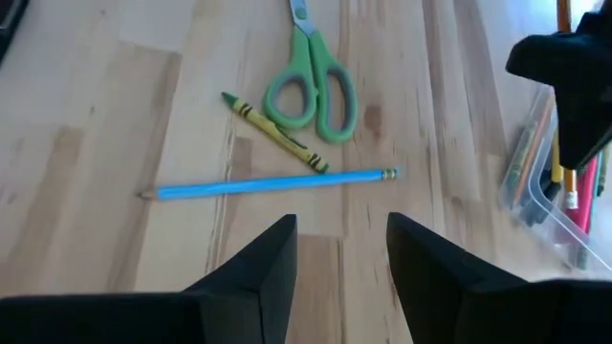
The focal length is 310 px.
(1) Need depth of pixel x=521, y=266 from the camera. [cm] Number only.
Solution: 27
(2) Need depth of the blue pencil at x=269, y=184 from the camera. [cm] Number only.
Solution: 21
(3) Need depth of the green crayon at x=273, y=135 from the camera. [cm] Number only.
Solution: 22
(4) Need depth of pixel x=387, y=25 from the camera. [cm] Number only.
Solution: 30
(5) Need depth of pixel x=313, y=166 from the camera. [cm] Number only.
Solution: 23
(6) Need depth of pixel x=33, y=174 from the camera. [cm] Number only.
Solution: 17
